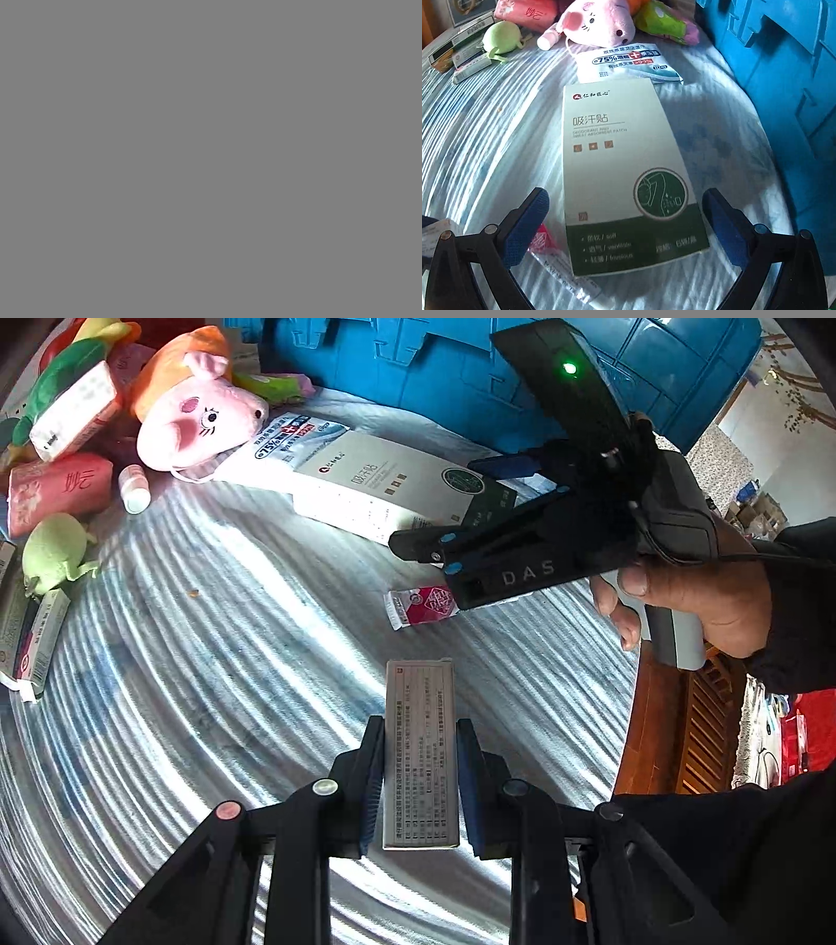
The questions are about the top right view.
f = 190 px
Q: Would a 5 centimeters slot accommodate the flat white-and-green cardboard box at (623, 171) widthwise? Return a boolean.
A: False
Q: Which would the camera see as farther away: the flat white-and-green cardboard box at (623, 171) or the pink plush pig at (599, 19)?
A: The pink plush pig.
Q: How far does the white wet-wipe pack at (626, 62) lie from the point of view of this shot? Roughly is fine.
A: ~21 centimeters.
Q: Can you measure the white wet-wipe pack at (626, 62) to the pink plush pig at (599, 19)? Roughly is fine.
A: ~8 centimeters.
